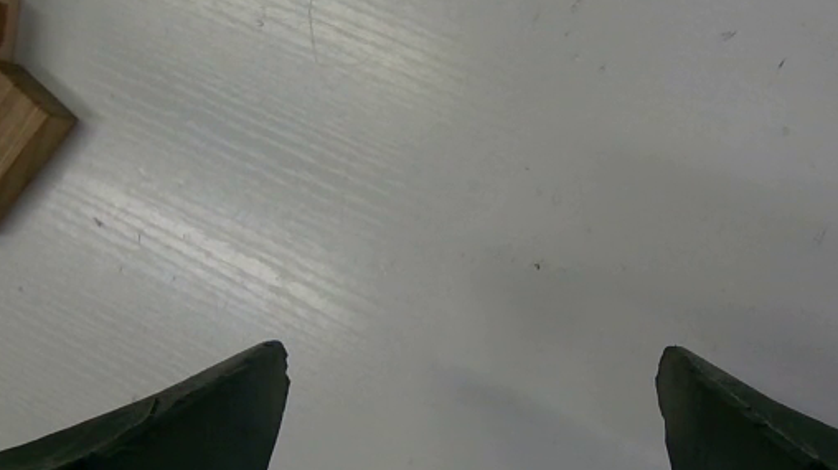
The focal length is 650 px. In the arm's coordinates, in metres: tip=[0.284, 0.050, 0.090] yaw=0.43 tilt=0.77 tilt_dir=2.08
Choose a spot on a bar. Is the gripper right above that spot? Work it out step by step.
Bar: at (0, 142)
Spot straight below the gripper: (501, 306)
Offset right in the image ≈ -0.173 m
Offset up in the image ≈ 0.059 m
Image right, in the arm's axes = (cos(yaw), sin(yaw)) = (cos(0.43), sin(0.43)) = (0.909, 0.417)
Image up, in the arm's axes = (-sin(yaw), cos(yaw)) = (-0.417, 0.909)
Move = offset right × image right + offset up × image up = -0.173 × (0.909, 0.417) + 0.059 × (-0.417, 0.909) = (-0.182, -0.019) m
Target = tip + move = (0.284, 0.050) + (-0.182, -0.019) = (0.102, 0.031) m
Distance to move = √((-0.182)² + (-0.019)²) = 0.183 m
Lined up (within 0.02 m)? 0.183 ≥ 0.02, so no
